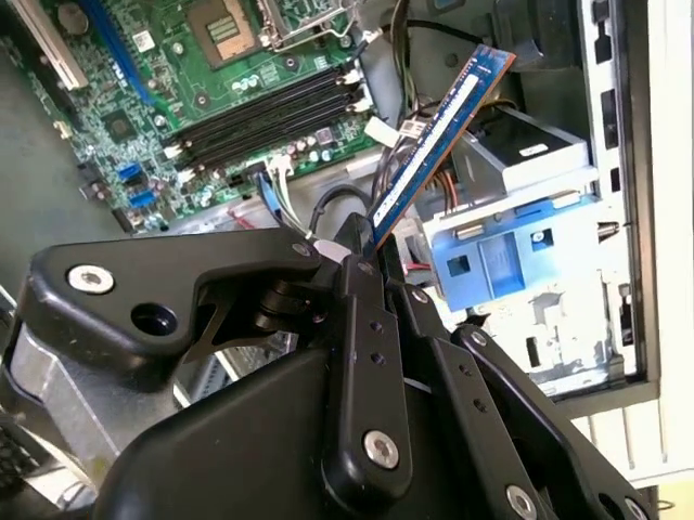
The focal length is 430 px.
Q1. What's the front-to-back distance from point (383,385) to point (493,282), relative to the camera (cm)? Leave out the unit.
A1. 15.4

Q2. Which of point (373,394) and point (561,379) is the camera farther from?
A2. point (561,379)

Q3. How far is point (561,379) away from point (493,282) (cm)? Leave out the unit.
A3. 8.8

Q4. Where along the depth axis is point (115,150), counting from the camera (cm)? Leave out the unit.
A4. 34.8

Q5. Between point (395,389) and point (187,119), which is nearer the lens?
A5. point (395,389)

